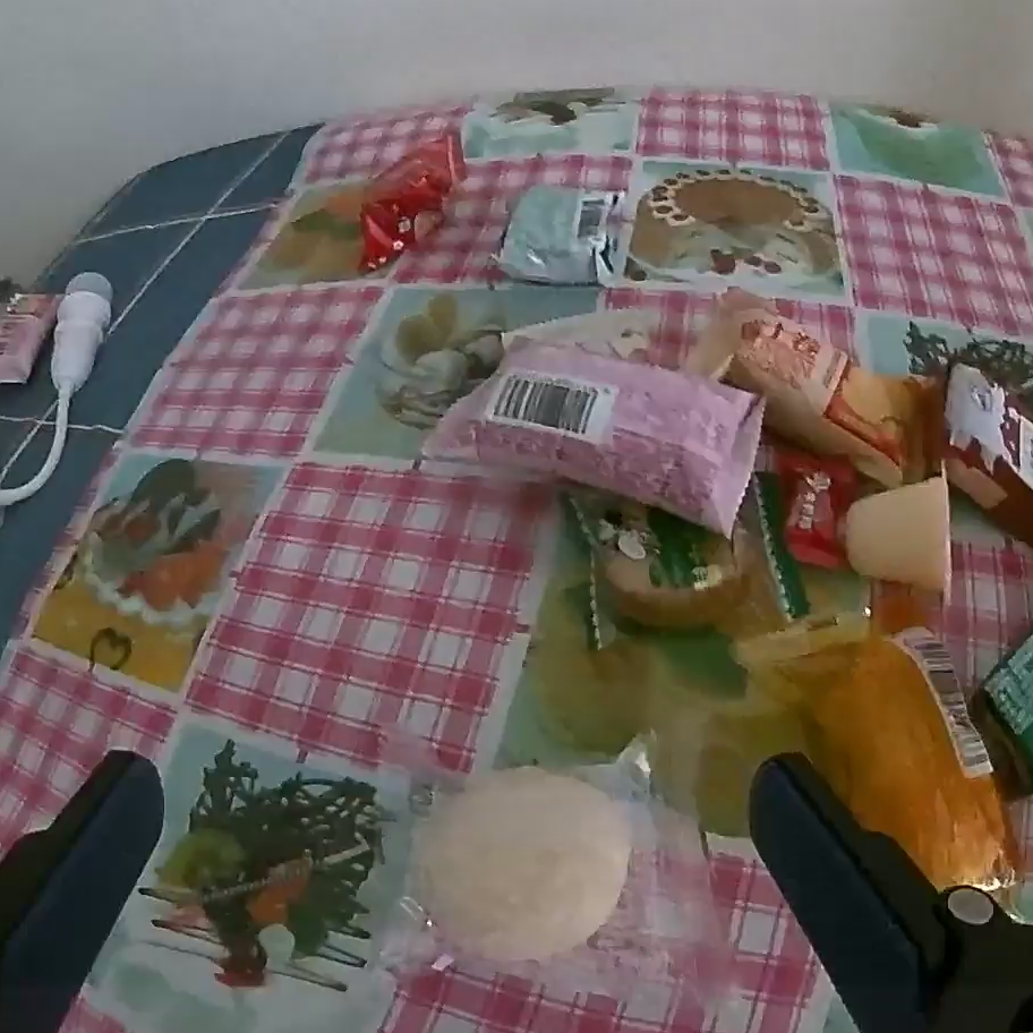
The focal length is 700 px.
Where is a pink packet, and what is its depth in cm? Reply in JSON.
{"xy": [607, 432], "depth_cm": 20.6}
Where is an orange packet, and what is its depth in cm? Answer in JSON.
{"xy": [914, 753], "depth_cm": 14.2}
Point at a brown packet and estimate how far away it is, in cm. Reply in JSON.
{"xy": [1015, 453], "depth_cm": 18.0}
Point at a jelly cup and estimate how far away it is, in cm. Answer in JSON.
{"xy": [902, 527], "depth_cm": 18.5}
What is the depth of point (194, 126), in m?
0.575
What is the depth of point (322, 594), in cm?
26.7
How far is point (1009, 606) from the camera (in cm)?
18.7
